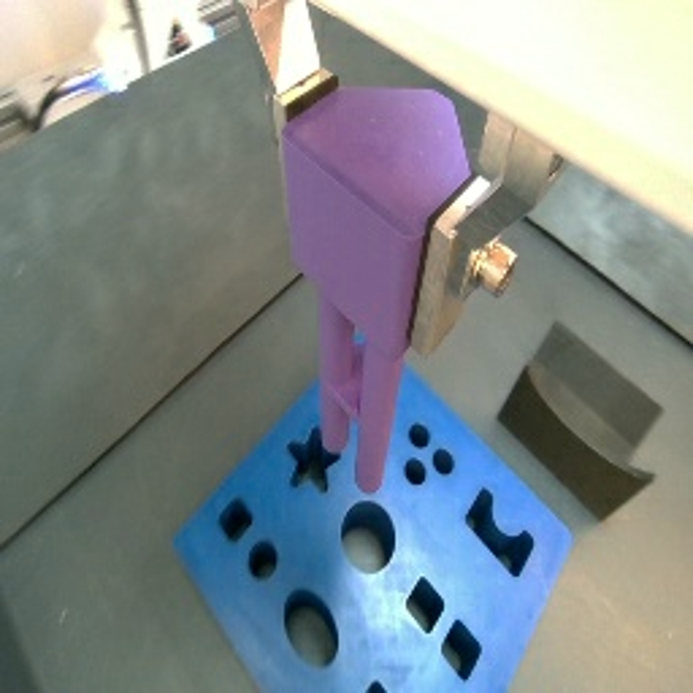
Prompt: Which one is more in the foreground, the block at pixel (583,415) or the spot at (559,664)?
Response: The closer one is the spot at (559,664).

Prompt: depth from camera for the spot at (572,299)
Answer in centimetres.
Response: About 52.7 cm.

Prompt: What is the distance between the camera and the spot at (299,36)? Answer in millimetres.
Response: 138 mm.

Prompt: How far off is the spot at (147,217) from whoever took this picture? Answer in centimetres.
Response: Looks like 41.5 cm.

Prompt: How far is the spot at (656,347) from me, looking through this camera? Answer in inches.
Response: The depth is 19.7 in.

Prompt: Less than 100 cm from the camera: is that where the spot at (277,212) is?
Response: Yes.

